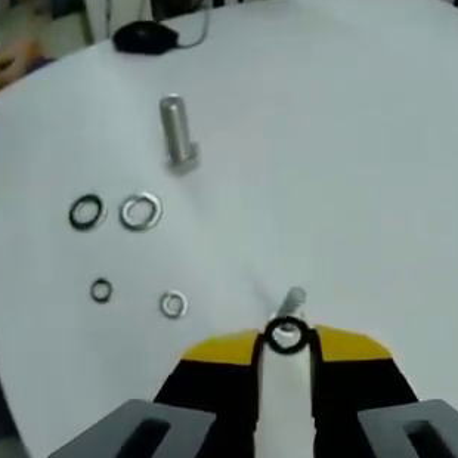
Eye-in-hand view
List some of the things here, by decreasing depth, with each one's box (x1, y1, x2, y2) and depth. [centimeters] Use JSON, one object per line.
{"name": "black computer mouse", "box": [112, 21, 179, 55], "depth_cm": 38.1}
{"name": "silver metal bolt", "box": [160, 95, 198, 168], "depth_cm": 24.9}
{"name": "silver metal washer", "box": [160, 291, 188, 319], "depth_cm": 19.4}

